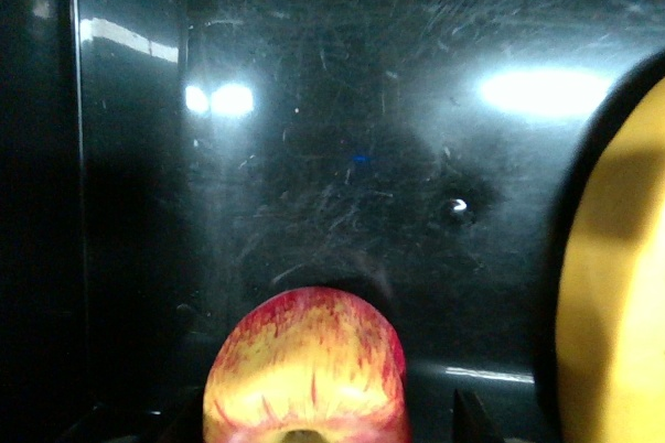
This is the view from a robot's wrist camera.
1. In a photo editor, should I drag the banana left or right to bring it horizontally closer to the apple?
left
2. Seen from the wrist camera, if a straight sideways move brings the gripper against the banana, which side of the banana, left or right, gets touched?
left
